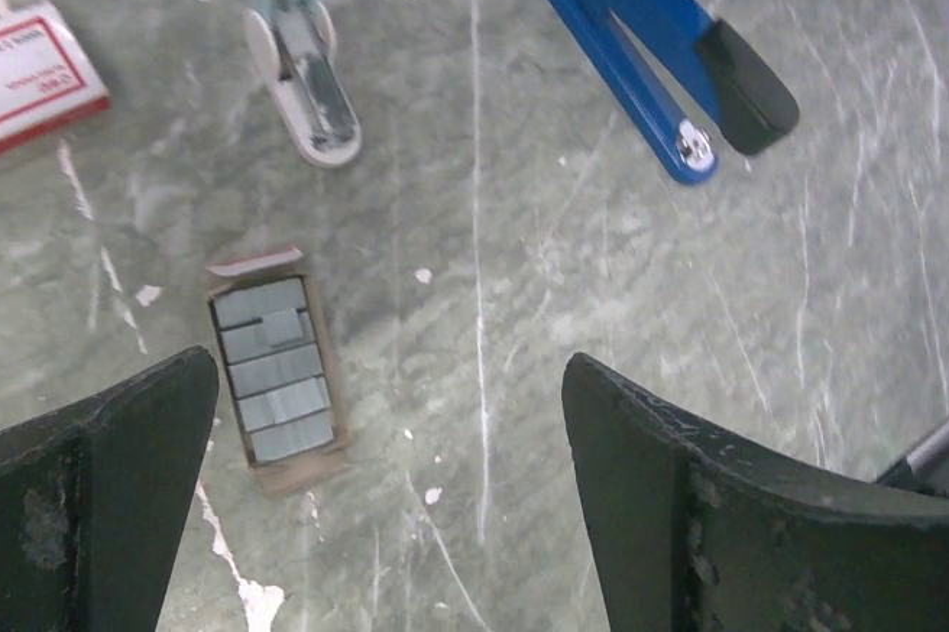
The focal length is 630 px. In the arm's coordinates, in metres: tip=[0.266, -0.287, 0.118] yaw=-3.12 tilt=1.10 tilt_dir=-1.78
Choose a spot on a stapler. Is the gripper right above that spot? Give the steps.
Stapler: pixel (288, 23)
Spot straight below the gripper: (289, 371)
Offset right in the image ~ -0.012 m
Offset up in the image ~ 0.130 m
Image right, in the arm's axes = (cos(yaw), sin(yaw)) = (cos(-3.12), sin(-3.12)) = (-1.000, -0.022)
Image up, in the arm's axes = (-sin(yaw), cos(yaw)) = (0.022, -1.000)
Move = offset right * image right + offset up * image up = -0.012 * (-1.000, -0.022) + 0.130 * (0.022, -1.000) = (0.015, -0.130) m
Target = tip + move = (0.266, -0.287) + (0.015, -0.130) = (0.281, -0.417) m
Distance to move = sqrt(0.015**2 + (-0.130)**2) = 0.131 m
Lined up (within 0.02 m)? 0.131 >= 0.02, so no
